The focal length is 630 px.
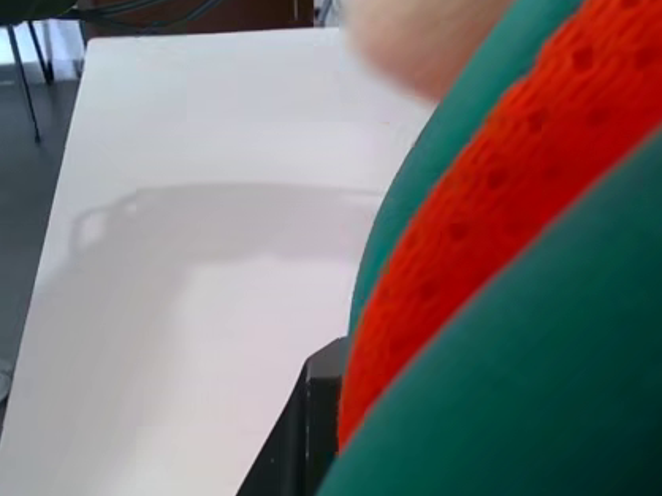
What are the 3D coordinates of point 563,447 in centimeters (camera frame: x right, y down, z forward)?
(2.2, 1.9, 5.7)

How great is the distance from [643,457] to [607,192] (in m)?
0.025

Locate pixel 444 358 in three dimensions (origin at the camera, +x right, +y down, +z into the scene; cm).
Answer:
(1.1, 1.1, 6.0)

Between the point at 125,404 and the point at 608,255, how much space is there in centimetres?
29.1

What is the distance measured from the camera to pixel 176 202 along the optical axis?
43.6cm

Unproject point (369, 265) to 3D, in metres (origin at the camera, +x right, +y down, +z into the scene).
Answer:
(0.005, 0.002, 0.074)

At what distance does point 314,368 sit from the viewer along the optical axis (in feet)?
0.269

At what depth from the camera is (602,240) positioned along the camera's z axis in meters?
0.058

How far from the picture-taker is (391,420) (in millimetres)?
62

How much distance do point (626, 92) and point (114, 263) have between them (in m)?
0.368

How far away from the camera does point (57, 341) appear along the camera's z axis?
0.339 metres

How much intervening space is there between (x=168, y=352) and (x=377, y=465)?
289mm

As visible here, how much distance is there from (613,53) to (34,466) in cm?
29.9

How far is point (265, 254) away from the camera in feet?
1.289

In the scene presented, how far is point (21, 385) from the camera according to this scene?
0.315 meters

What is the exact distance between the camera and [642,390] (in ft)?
0.185

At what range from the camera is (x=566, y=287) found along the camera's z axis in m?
0.058
